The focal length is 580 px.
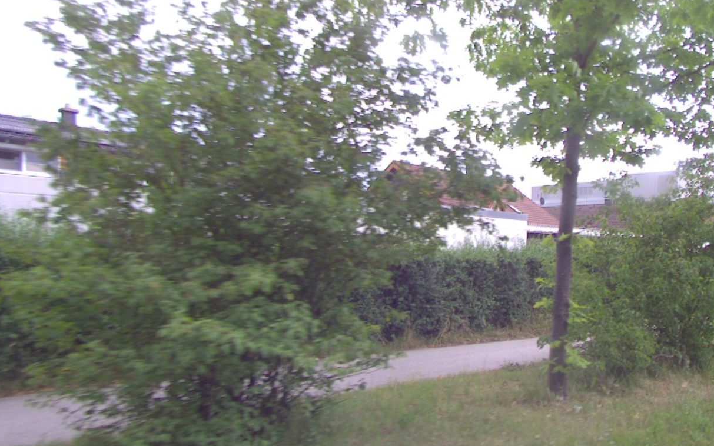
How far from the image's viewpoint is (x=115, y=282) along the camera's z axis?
3.43 metres

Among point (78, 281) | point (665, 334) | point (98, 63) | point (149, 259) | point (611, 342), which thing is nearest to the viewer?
point (98, 63)

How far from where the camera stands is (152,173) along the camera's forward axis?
411 centimetres

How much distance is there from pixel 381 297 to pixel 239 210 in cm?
804

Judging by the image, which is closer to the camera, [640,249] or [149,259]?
[149,259]

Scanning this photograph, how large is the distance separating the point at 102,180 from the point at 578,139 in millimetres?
4237

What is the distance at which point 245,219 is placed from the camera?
12.6 feet

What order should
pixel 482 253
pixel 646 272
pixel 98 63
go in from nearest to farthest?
pixel 98 63, pixel 646 272, pixel 482 253

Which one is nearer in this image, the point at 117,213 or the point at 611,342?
the point at 117,213

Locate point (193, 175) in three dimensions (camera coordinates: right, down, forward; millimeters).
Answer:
(-969, -271, 3689)

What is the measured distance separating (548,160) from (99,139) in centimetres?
463

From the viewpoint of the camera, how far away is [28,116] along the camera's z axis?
435 centimetres

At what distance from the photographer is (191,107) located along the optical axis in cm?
358

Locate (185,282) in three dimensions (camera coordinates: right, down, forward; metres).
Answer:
(-0.89, 0.31, 3.19)

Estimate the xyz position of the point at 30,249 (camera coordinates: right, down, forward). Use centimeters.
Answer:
(-228, 19, 445)

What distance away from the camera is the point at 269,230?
12.4ft

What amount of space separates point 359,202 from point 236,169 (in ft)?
2.57

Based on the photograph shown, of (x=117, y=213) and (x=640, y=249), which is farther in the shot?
(x=640, y=249)

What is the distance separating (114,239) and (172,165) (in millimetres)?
865

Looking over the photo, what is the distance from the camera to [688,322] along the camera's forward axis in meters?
7.14

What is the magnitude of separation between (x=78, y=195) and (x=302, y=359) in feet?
20.8

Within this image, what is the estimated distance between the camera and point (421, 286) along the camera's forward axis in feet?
36.7

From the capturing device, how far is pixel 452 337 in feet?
38.2
